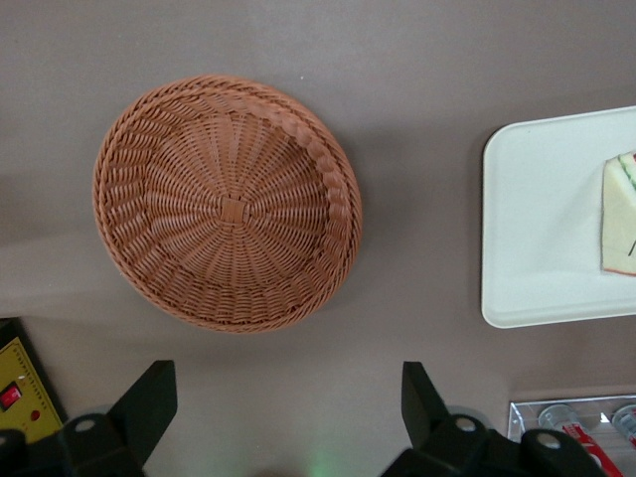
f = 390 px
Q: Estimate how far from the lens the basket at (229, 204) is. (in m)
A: 0.449 metres.
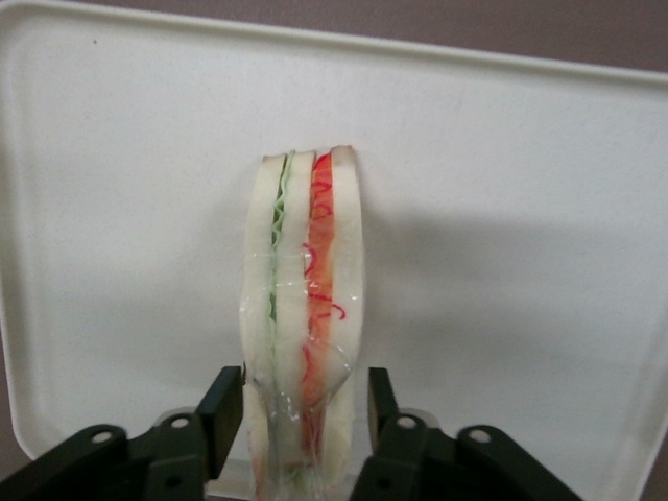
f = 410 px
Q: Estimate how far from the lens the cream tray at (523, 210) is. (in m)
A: 0.205 metres.
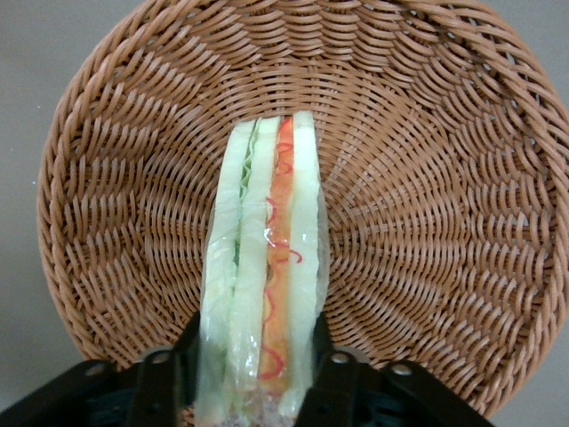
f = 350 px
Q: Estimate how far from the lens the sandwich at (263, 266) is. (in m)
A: 0.143 metres.
